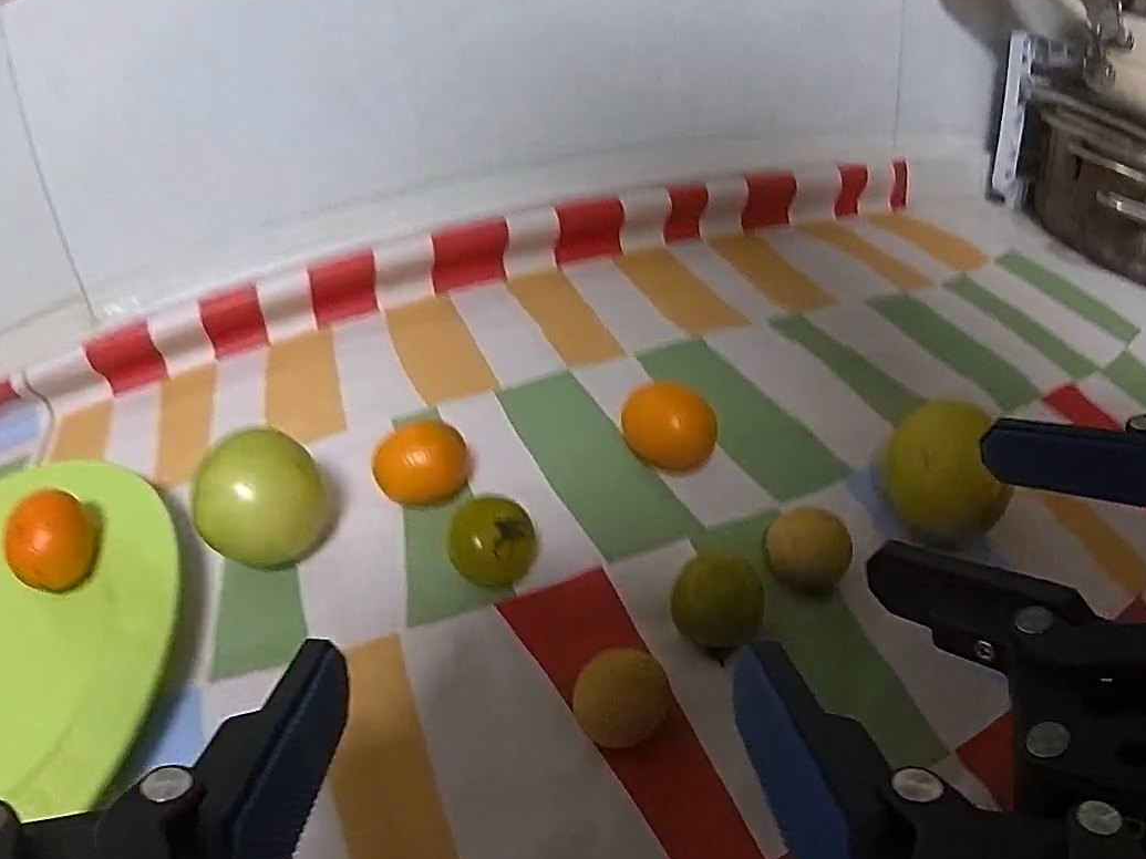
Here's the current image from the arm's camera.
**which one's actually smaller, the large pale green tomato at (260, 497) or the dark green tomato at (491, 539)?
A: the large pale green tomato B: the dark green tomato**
B

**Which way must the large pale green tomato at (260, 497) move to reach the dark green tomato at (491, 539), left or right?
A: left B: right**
B

